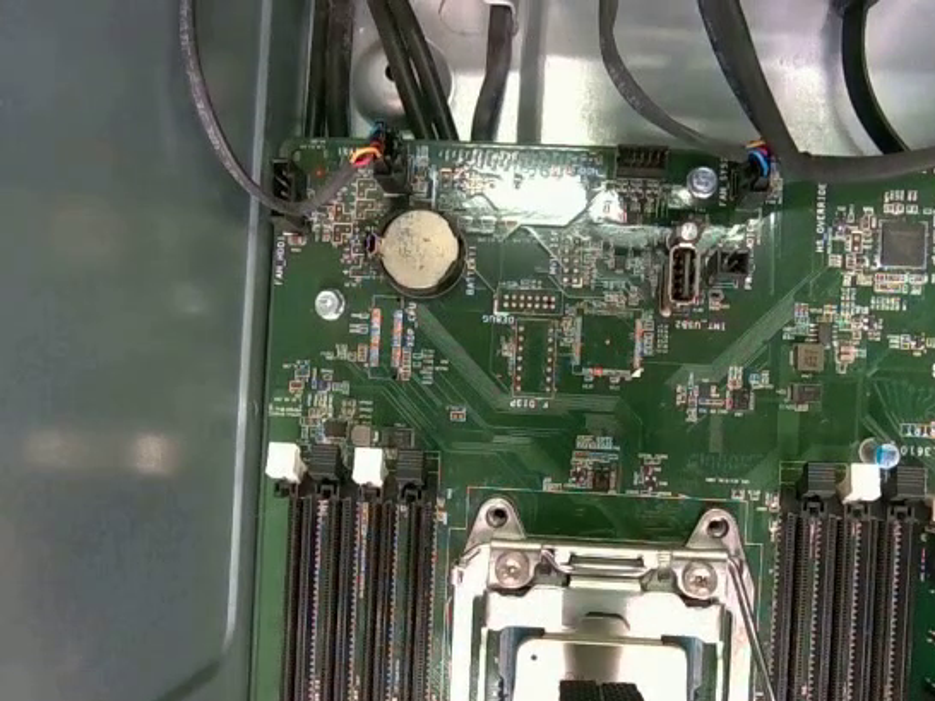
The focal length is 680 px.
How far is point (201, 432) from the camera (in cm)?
15.3
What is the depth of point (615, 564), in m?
0.167
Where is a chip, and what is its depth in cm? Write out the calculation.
Position in the image: (903, 240)
Opposite edges: (903, 221), (903, 268)
Size in pixels = 268 - 221 = 47 px
Real size: about 1.2 cm
Depth = focal length * real size / size in pixels = 680 * 1.2 / 47 = 17.4 cm
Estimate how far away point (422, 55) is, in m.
0.185
